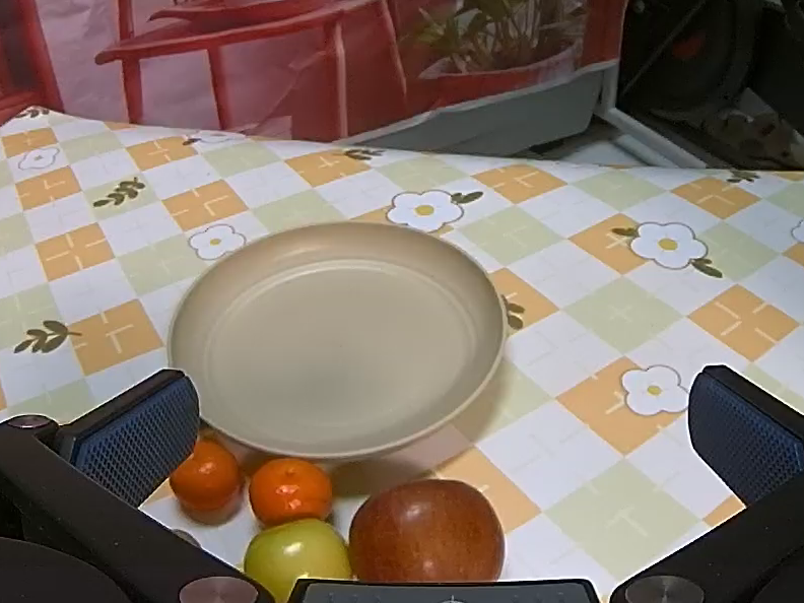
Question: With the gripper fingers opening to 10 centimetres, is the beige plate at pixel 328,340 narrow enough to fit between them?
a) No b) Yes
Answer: a

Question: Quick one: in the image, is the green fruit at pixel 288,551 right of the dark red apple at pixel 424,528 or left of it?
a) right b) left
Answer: b

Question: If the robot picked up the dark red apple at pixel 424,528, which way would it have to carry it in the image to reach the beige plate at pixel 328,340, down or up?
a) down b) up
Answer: b

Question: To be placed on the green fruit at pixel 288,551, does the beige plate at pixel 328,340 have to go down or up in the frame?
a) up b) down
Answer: b

